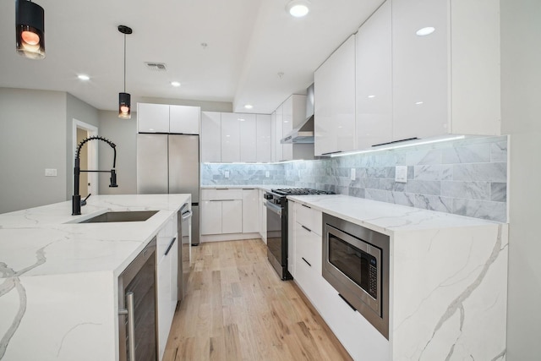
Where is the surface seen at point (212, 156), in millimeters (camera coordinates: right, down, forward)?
(-1033, -422, 4449)

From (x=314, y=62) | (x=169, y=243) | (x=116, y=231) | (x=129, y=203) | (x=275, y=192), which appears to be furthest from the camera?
(x=275, y=192)

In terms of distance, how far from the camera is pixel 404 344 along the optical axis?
113 cm

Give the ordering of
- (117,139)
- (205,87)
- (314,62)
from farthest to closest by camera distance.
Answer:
(117,139), (205,87), (314,62)

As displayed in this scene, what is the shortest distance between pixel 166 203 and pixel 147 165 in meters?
2.14

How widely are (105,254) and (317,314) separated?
1.81 metres

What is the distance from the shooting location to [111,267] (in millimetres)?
688

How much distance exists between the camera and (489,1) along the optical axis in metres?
1.23

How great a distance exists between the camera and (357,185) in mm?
2426

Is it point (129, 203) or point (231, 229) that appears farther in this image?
point (231, 229)

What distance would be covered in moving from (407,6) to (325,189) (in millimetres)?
2068

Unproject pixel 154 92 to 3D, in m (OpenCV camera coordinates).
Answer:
(-1.97, -1.49, 4.22)

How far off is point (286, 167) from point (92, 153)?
4.00 m

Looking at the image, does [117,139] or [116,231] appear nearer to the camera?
[116,231]

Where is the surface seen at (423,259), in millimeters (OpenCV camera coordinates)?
(710, 368, 1153)

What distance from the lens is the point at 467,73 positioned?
1.19 metres

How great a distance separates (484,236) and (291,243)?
1.65 m

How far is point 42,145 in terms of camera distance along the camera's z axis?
4.18 m

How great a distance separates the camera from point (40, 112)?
13.6 ft

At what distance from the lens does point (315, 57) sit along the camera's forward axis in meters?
2.32

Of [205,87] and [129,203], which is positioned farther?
[205,87]

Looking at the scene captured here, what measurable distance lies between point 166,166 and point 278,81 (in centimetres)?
222

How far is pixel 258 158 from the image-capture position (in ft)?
15.1
